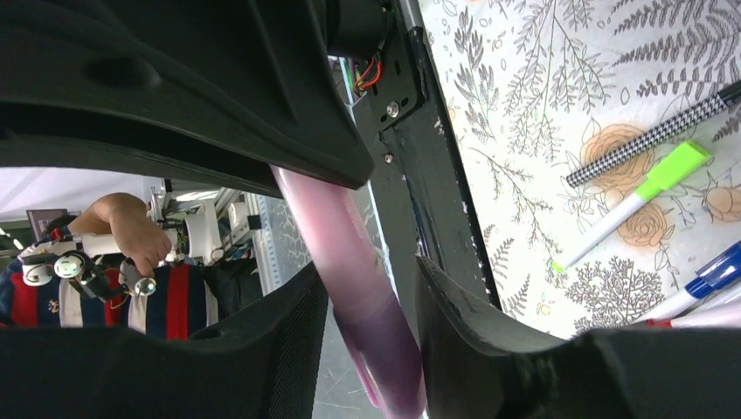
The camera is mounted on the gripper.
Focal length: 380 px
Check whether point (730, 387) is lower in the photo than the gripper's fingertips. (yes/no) yes
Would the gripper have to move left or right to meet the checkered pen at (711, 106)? right
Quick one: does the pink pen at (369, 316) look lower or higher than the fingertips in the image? lower
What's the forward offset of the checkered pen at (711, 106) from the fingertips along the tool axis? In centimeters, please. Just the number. 7.5
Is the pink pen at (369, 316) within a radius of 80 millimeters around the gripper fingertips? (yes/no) yes
